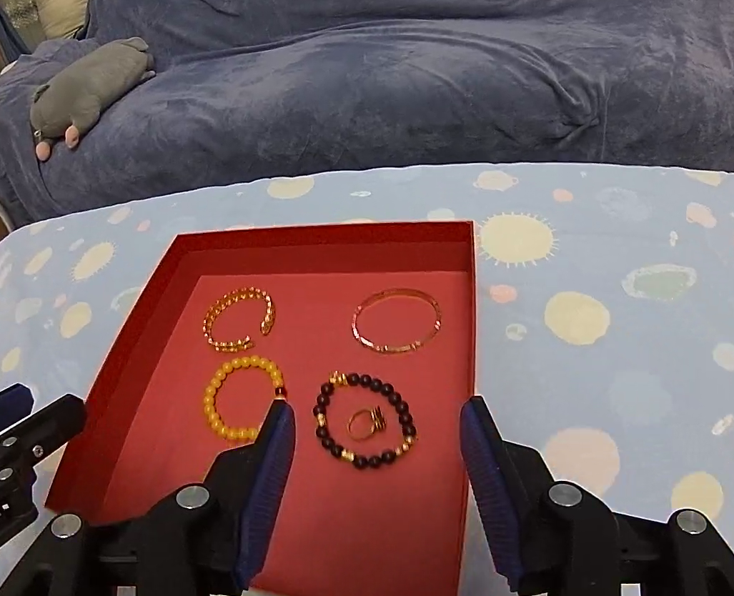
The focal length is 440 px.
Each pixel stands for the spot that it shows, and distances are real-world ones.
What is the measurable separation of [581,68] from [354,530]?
0.858m

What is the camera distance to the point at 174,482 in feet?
0.819

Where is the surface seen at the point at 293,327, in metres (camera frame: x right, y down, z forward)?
(-0.054, 0.022, 0.320)

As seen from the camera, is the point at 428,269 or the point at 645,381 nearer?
the point at 645,381

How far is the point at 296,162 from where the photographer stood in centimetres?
85.8

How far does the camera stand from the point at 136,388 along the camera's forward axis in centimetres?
29.3

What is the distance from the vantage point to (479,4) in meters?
0.914

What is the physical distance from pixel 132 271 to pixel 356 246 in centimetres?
25.2

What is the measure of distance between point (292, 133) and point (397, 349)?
0.664m

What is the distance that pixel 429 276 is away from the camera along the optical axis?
329 mm

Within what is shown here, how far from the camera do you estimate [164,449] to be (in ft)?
0.875

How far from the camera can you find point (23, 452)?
0.419 feet

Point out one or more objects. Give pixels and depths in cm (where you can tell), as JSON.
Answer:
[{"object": "orange bead bracelet", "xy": [209, 401]}, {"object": "gold ring", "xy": [367, 422]}, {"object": "red tray", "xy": [124, 337], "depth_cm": 28.4}, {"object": "dark bead bracelet", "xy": [320, 415]}]

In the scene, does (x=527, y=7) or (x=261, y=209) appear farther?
(x=527, y=7)

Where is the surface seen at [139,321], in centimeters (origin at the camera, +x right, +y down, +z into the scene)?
(-17.0, 1.7, 30.0)

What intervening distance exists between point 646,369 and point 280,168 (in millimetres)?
785

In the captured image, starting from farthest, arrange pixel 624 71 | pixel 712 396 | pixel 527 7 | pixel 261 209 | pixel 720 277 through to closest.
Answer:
1. pixel 527 7
2. pixel 624 71
3. pixel 261 209
4. pixel 720 277
5. pixel 712 396

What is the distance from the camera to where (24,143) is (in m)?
0.909
